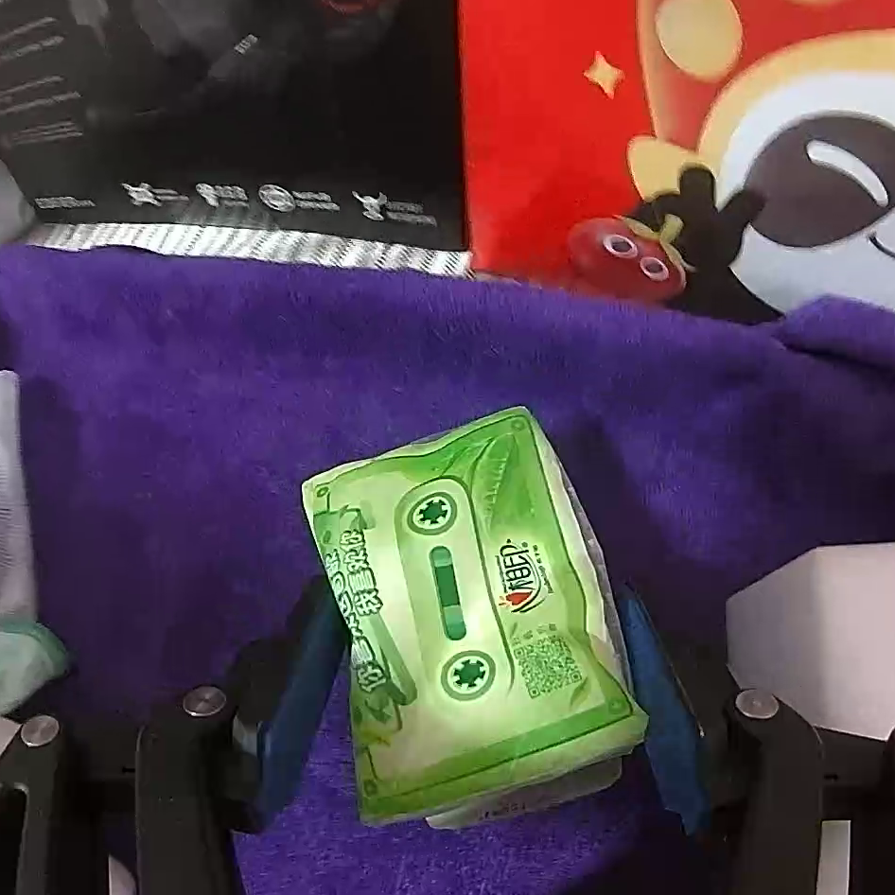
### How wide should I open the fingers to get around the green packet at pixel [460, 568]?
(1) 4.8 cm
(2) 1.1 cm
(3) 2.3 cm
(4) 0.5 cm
1

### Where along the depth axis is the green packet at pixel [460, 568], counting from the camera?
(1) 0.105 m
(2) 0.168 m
1

